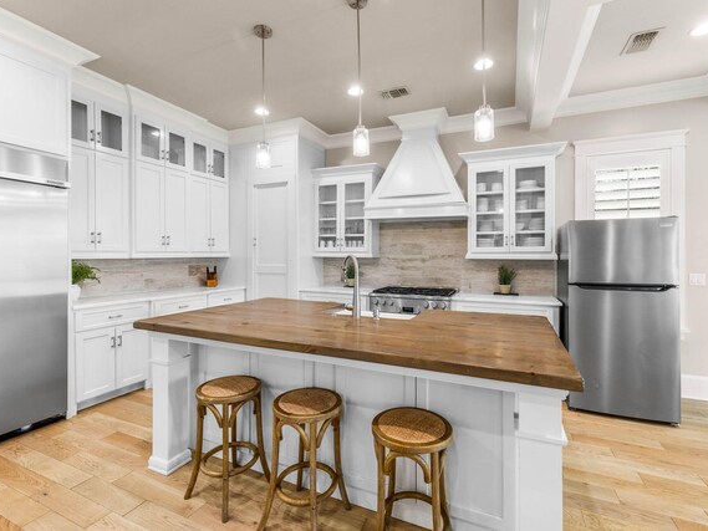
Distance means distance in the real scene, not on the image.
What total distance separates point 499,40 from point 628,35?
0.91 metres

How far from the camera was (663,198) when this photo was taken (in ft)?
11.1

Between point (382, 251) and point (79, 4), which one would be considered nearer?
point (79, 4)

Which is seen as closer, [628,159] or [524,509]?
[524,509]

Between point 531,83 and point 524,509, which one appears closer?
point 524,509

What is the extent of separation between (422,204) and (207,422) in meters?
2.89

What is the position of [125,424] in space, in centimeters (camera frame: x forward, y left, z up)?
(294, 180, -126)

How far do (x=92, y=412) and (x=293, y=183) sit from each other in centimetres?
303

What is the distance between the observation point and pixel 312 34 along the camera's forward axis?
8.80 feet

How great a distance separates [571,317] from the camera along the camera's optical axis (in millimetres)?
3169

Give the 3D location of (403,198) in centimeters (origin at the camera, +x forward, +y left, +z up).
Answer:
(413, -56, 76)

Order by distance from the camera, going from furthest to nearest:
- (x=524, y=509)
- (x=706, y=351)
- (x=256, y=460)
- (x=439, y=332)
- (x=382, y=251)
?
(x=382, y=251) → (x=706, y=351) → (x=256, y=460) → (x=439, y=332) → (x=524, y=509)

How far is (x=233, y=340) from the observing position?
6.08 ft

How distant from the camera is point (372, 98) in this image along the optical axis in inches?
147

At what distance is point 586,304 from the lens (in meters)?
3.10

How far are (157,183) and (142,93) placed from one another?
878mm

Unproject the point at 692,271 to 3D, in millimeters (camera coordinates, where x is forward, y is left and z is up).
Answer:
(3343, -3150, -57)

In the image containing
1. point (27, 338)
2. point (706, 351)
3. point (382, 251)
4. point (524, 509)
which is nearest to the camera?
point (524, 509)

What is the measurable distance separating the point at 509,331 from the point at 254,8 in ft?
8.38

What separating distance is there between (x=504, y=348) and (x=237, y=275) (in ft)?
13.2

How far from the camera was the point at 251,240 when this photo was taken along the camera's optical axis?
4.80 metres

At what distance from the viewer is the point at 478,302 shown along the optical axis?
11.9ft

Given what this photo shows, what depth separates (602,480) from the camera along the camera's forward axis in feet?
7.07
